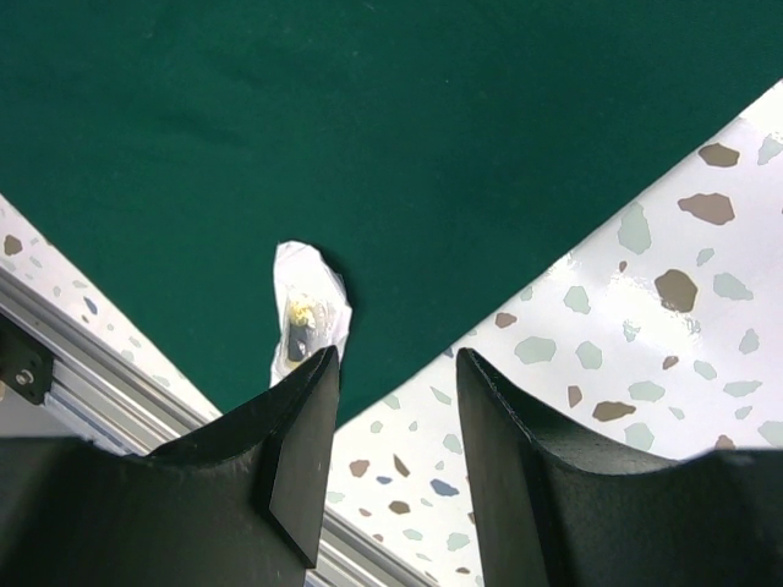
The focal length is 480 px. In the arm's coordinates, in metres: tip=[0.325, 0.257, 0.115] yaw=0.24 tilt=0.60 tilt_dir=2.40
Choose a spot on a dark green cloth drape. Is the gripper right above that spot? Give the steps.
Dark green cloth drape: pixel (444, 143)
Where the gripper would land: (471, 264)
Gap right in the picture ≈ -0.015 m
Gap up in the picture ≈ 0.057 m
Picture right, in the arm's axes = (cos(yaw), sin(yaw)) = (cos(0.24), sin(0.24)) = (0.971, 0.238)
Picture up, in the arm's axes = (-sin(yaw), cos(yaw)) = (-0.238, 0.971)
Move = gap right × picture right + gap up × picture up = -0.015 × (0.971, 0.238) + 0.057 × (-0.238, 0.971) = (-0.028, 0.052) m
Goal = tip + move = (0.325, 0.257) + (-0.028, 0.052) = (0.297, 0.309) m
Distance to move = √((-0.028)² + 0.052²) = 0.059 m
Lined up (within 0.02 m)? 0.059 ≥ 0.02, so no
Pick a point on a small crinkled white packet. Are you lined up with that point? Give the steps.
Small crinkled white packet: pixel (313, 311)
Where the gripper would land: (471, 264)
Gap right in the picture ≈ -0.089 m
Gap up in the picture ≈ -0.037 m
Picture right, in the arm's axes = (cos(yaw), sin(yaw)) = (cos(0.24), sin(0.24)) = (0.971, 0.238)
Picture up, in the arm's axes = (-sin(yaw), cos(yaw)) = (-0.238, 0.971)
Move = gap right × picture right + gap up × picture up = -0.089 × (0.971, 0.238) + (-0.037) × (-0.238, 0.971) = (-0.078, -0.057) m
Goal = tip + move = (0.325, 0.257) + (-0.078, -0.057) = (0.247, 0.200) m
Distance to move = √((-0.078)² + (-0.057)²) = 0.097 m
Lined up (within 0.02 m)? 0.097 ≥ 0.02, so no
